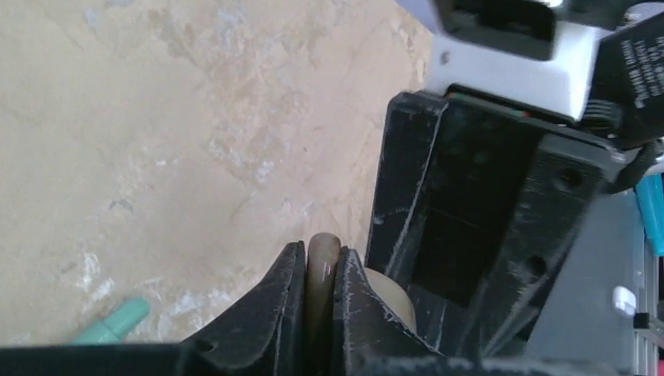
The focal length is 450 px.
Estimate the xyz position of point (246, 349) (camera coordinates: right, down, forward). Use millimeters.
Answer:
(-13, 25, 70)

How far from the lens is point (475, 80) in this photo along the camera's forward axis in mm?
172

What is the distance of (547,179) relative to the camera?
148mm

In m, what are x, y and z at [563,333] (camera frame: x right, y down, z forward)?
(0.363, 0.228, 0.698)

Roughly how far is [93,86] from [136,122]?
1.99 inches

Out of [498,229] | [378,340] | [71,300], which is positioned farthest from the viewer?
[71,300]

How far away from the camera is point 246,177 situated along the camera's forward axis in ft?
1.628

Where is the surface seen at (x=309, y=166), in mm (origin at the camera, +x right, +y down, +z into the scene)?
(-27, -25, 542)

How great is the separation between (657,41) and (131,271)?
418 mm

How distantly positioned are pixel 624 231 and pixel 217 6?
0.848 meters

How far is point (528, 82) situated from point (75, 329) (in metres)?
0.393

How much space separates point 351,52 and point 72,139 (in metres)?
0.366

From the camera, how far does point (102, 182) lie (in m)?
0.421

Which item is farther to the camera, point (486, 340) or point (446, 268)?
point (446, 268)

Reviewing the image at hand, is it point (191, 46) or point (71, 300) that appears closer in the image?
point (71, 300)

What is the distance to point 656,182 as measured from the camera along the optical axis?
0.903 meters

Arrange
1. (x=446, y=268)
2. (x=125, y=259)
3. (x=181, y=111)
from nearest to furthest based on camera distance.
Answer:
1. (x=446, y=268)
2. (x=125, y=259)
3. (x=181, y=111)

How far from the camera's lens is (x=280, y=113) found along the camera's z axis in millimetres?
539

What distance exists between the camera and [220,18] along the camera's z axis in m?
0.528

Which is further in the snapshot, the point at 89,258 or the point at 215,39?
the point at 215,39

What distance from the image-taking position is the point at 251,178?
0.499m

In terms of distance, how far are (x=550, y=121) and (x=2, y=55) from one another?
17.83 inches

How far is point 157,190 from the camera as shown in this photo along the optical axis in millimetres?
445
